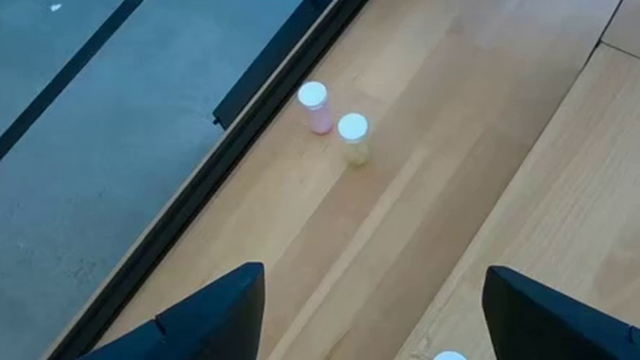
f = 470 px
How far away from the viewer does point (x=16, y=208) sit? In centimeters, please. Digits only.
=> 151.9
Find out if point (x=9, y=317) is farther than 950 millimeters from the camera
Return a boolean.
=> true
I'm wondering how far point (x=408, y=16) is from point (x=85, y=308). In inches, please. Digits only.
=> 17.9
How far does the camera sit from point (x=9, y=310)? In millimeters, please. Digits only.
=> 1379
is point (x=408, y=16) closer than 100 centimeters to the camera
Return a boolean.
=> true
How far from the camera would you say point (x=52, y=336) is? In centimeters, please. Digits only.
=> 132.5
